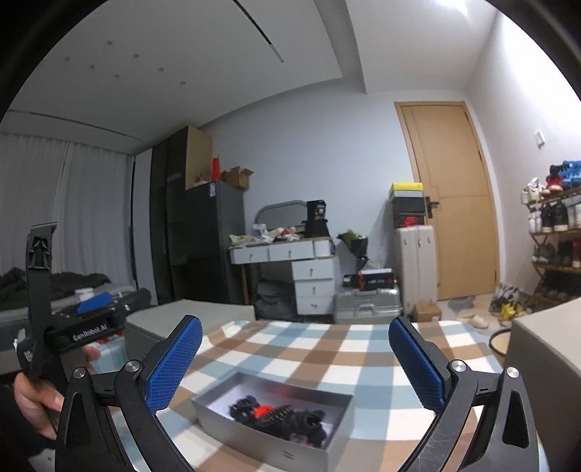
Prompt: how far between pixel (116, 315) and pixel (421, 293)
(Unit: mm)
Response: I'd say 1737 mm.

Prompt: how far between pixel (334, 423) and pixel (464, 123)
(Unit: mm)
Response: I'd say 2776 mm.

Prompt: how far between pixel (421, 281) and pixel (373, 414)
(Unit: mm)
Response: I'd say 1479 mm.

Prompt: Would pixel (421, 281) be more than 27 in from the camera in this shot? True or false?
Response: True

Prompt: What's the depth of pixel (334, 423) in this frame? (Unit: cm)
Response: About 23 cm.

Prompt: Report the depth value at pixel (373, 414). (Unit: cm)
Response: It's 24 cm away.

